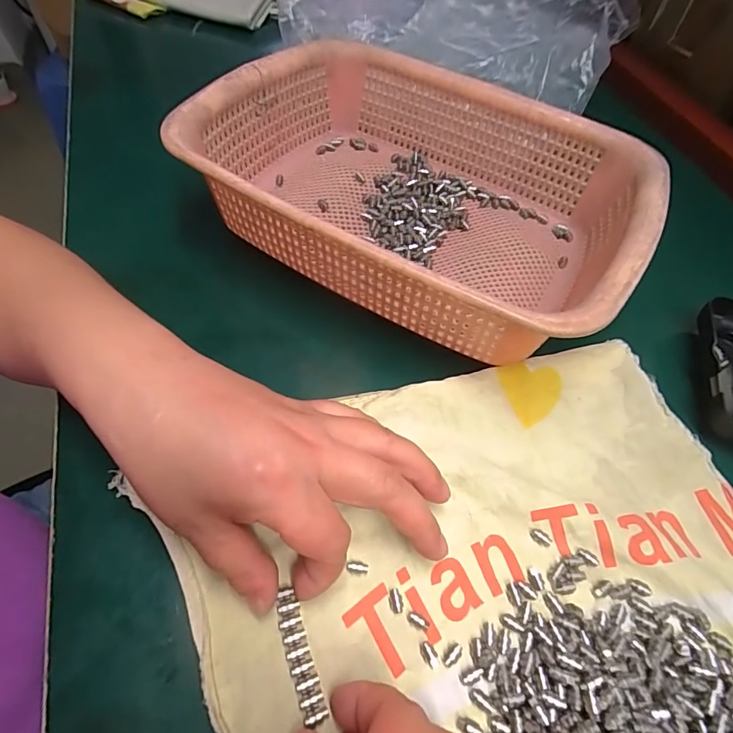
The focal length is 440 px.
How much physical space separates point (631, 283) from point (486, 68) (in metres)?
0.29

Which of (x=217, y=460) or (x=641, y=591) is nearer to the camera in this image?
(x=217, y=460)

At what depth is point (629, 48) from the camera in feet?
1.79

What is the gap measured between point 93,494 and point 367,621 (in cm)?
14.9

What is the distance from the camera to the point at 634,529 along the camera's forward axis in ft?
0.74

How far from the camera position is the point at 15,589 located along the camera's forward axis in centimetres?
19.3

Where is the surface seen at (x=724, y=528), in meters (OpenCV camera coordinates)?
(0.195, 0.088, 0.237)

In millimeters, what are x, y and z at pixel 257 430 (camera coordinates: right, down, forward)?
(-43, 25, 171)

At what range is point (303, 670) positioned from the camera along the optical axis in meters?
0.18

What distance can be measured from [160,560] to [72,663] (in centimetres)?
4.9

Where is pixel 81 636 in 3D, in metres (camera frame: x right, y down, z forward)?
(-0.124, 0.118, 0.190)

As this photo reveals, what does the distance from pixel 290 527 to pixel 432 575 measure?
87 millimetres

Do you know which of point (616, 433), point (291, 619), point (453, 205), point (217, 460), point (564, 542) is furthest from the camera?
point (453, 205)

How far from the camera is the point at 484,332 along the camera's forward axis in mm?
239

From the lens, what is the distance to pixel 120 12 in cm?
57.2

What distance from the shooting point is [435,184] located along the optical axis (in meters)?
0.37

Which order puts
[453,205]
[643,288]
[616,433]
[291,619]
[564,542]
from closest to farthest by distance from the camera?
1. [291,619]
2. [564,542]
3. [616,433]
4. [453,205]
5. [643,288]

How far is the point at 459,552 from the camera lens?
219 millimetres

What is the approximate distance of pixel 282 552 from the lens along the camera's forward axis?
8.32 inches

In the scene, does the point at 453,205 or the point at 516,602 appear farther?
the point at 453,205

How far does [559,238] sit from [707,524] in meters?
0.22

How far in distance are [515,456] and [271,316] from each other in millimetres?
178

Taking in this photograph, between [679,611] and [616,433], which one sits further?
[616,433]
